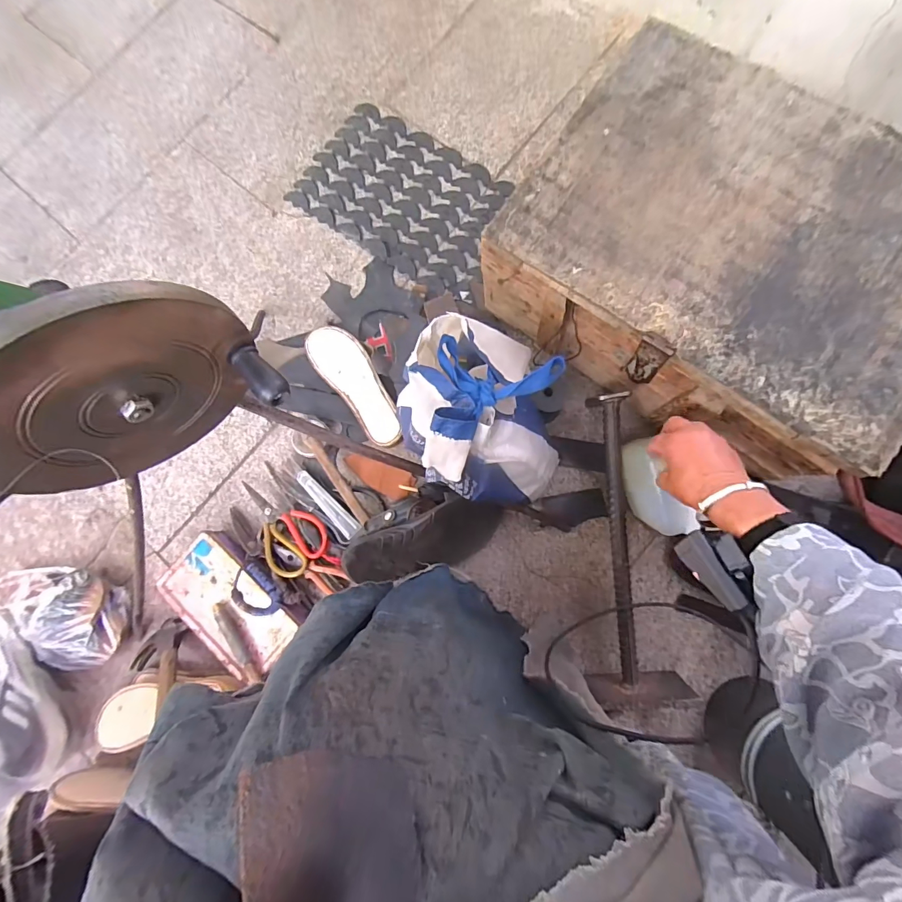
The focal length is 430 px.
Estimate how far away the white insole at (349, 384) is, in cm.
70.4
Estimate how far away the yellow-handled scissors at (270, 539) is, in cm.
68.2
